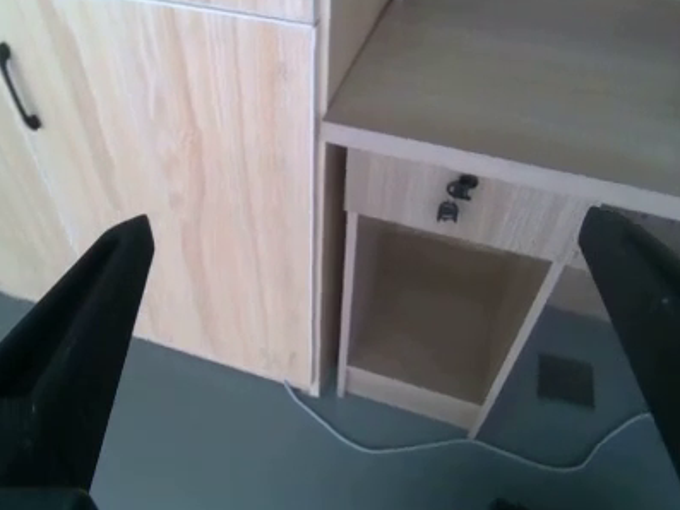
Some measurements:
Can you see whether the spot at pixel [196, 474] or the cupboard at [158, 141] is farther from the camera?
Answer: the spot at pixel [196, 474]
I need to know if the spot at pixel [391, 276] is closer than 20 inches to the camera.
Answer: no
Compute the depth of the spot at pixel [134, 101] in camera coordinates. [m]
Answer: 0.630 meters
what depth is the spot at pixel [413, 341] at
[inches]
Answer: 39.8 inches
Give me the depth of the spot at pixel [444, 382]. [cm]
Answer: 96.9 centimeters
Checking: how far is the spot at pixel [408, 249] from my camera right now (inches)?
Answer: 44.7 inches
